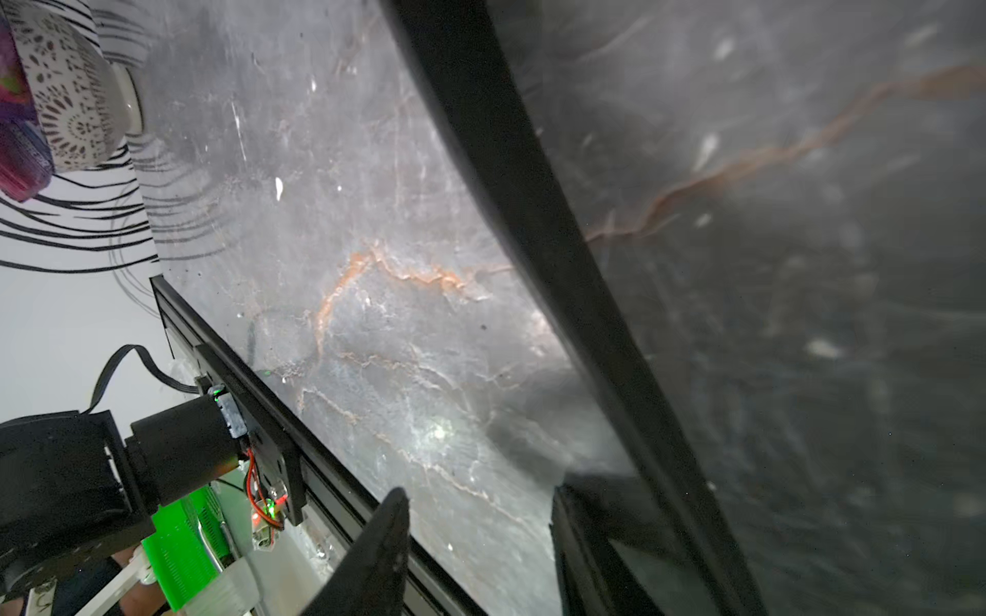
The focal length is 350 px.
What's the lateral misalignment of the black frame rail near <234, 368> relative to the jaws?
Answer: left by 18.6 centimeters
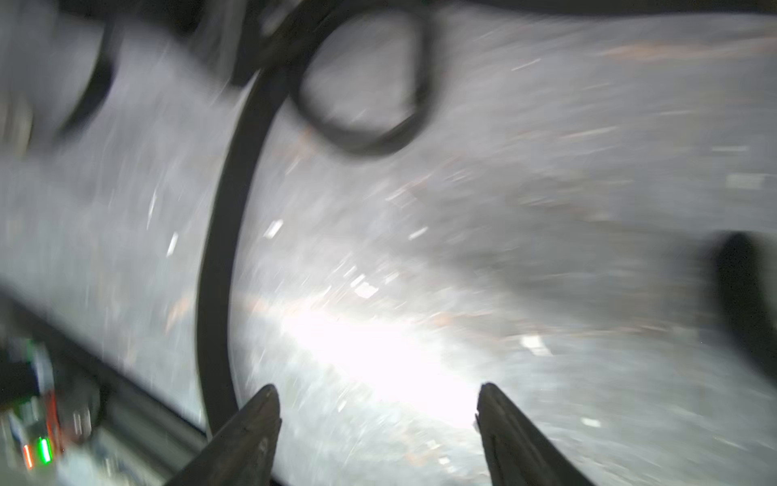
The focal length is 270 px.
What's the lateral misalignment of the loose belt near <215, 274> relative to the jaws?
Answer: left by 16.2 centimeters
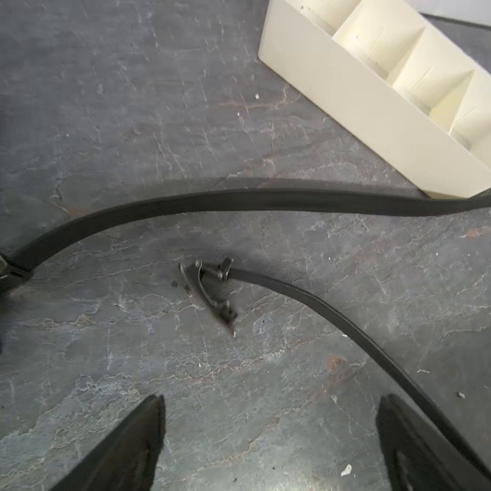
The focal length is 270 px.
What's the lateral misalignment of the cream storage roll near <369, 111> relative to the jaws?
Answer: right by 10.6 centimeters
